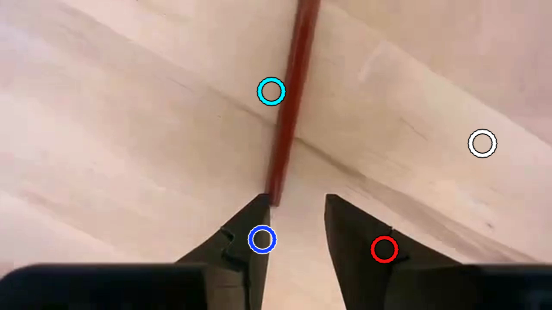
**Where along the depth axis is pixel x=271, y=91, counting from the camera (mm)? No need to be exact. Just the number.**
102

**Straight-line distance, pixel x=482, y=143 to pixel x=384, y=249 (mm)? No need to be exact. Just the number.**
70

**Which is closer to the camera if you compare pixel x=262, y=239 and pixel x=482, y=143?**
pixel x=262, y=239

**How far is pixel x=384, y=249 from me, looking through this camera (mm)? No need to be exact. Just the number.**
64

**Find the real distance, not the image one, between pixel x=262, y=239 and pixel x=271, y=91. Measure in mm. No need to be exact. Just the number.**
52

